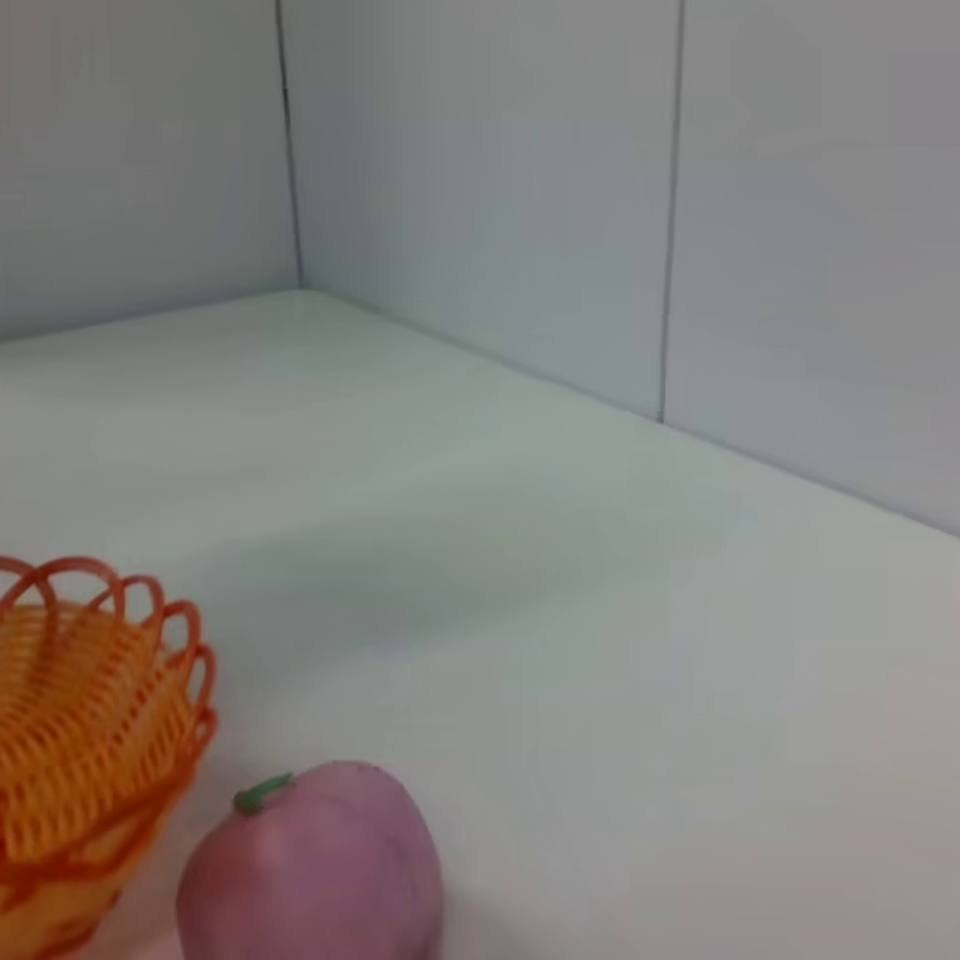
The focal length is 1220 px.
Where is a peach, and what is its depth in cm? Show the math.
Pixel: (311, 872)
Edge pixels: (188, 860), (438, 860)
Size in pixels = 438 - 188 = 250 px
Physical size ~ 5.9 cm
Depth = focal length * physical size / size in pixels = 1220 * 5.9 / 250 = 28.8 cm
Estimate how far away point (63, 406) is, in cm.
69.4
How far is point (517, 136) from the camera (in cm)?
66.7
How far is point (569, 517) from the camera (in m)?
0.526
